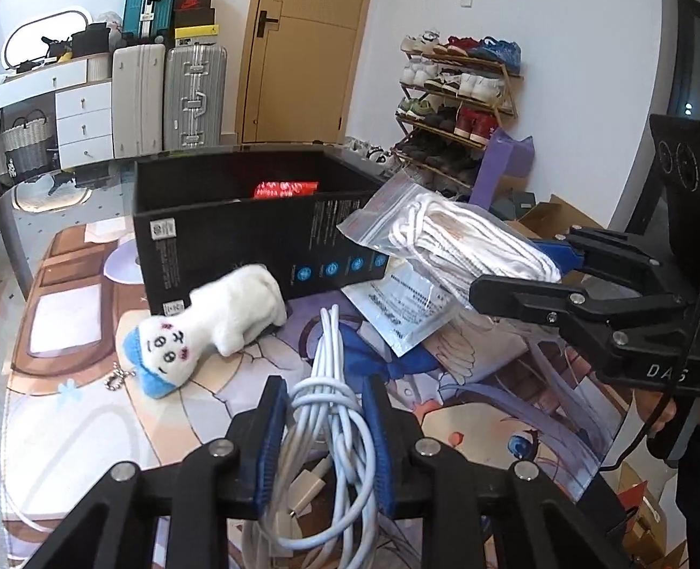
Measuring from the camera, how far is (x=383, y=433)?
0.084m

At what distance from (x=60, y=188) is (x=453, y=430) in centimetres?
211.2

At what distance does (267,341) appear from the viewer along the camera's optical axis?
0.619ft

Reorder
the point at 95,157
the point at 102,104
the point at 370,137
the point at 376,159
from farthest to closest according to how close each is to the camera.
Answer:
the point at 370,137 → the point at 376,159 → the point at 95,157 → the point at 102,104

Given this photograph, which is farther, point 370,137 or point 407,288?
point 370,137

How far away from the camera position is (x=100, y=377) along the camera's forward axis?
13.6 centimetres

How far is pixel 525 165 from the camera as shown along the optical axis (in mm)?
1357

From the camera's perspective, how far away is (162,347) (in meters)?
0.136

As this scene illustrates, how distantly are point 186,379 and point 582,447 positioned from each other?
0.809 ft

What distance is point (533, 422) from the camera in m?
0.173

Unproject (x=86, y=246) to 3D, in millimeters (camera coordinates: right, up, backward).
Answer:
(-234, 38, -225)

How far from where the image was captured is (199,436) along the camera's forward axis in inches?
5.09

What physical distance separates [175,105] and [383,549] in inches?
77.37

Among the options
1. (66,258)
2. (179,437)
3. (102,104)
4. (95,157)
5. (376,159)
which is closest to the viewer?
(179,437)

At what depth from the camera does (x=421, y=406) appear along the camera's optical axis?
172 mm

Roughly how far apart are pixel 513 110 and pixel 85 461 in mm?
1821

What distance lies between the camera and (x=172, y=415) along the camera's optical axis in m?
0.134

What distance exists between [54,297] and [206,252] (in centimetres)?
13.9

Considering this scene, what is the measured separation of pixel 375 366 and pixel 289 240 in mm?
91

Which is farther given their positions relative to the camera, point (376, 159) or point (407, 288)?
point (376, 159)

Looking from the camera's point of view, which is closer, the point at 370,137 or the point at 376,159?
the point at 376,159

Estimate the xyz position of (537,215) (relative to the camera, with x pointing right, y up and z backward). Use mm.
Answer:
(798, 299, -1220)

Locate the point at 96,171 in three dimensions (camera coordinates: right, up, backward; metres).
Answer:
(-1.431, 0.678, -1.401)
